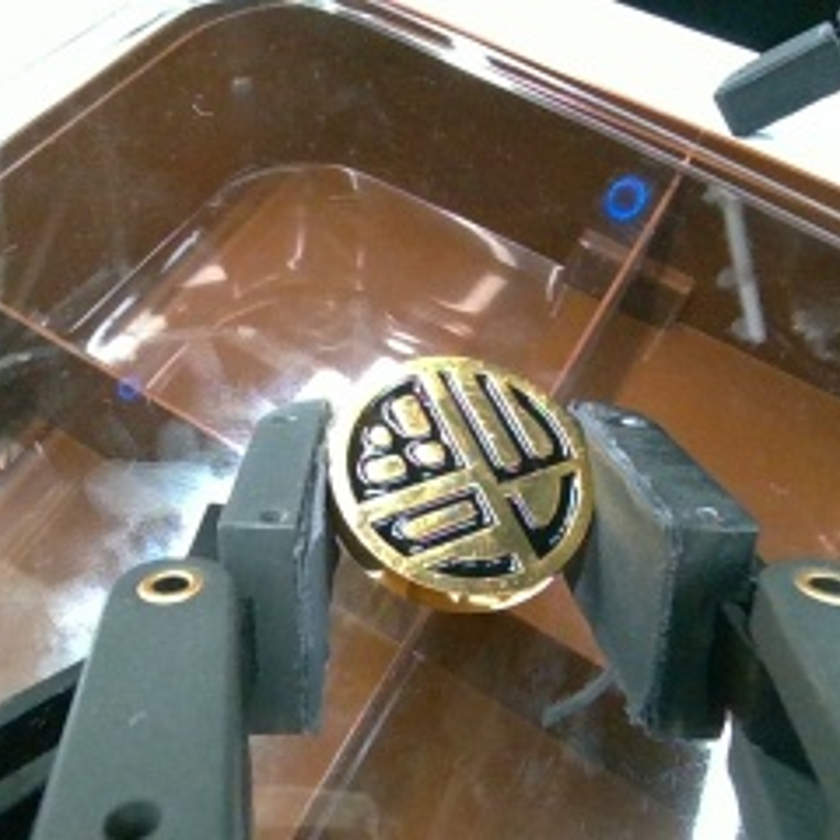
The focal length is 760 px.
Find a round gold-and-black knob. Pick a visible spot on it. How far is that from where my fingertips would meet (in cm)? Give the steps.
Where the fingertips would meet: pixel (450, 470), depth ~ 11.4 cm
Round gold-and-black knob: pixel (460, 484), depth ~ 9.3 cm
Ahead = object depth - fingertip depth = 9.3 - 11.4 = -2.1 cm
Right of the fingertips ~ 0.0 cm
Down from the fingertips ~ 0.0 cm
Distance = sqrt(ahead**2 + right**2 + down**2) = sqrt((-2.1)**2 + 0.0**2 + 0.0**2) = 2.1 cm
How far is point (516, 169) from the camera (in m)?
0.211
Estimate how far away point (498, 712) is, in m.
0.166
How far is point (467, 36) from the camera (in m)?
0.190
